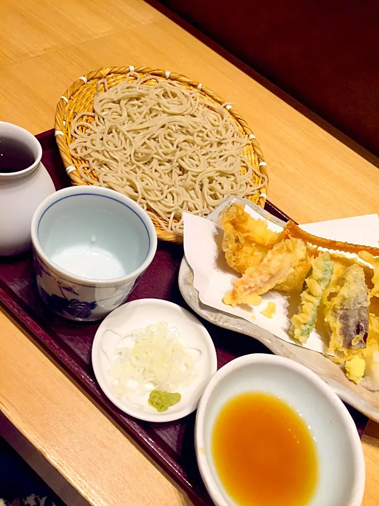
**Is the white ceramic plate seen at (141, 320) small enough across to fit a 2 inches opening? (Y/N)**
N

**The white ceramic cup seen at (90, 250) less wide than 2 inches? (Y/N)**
N

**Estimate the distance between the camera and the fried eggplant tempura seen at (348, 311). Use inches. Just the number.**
19.0

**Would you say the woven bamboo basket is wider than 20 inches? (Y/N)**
N

